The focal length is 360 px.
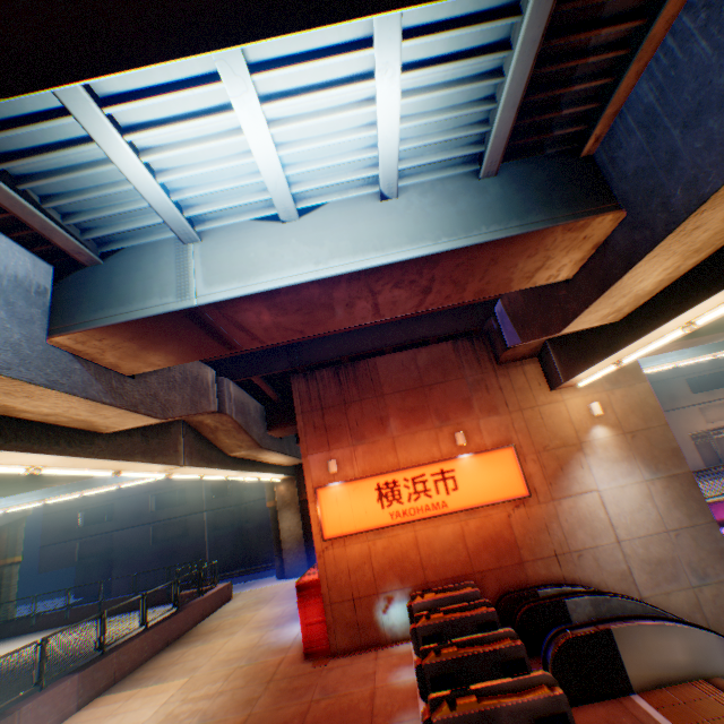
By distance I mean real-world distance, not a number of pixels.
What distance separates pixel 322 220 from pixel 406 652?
36.5 ft

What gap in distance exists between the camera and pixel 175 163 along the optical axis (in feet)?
17.4

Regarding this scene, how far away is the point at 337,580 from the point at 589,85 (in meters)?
13.1

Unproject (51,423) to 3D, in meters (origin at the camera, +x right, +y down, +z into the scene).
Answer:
(-6.25, 1.24, 7.29)

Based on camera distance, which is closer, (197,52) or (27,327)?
(197,52)

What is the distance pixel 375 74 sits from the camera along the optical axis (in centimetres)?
437

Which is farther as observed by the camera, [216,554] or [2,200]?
[216,554]

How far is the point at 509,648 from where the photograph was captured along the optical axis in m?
6.84

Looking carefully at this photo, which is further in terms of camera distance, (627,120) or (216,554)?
(216,554)

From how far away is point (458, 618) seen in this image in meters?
8.68

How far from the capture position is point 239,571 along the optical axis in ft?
107

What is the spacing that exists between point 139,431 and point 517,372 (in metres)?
12.1

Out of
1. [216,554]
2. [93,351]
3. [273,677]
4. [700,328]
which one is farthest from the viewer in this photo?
[216,554]

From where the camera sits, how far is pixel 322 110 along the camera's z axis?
4.98 meters

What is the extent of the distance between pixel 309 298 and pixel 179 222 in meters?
2.37

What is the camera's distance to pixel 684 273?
6641 millimetres

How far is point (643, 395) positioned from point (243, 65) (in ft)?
47.4

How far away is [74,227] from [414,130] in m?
5.70

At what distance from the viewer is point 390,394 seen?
42.8 feet

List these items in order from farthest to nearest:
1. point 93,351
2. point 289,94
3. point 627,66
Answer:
point 93,351 > point 627,66 > point 289,94

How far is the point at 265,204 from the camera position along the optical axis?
632 centimetres

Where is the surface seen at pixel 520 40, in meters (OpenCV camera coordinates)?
(1.89, -3.83, 4.31)

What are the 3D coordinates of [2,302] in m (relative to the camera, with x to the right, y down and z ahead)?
(-5.26, -0.87, 5.30)
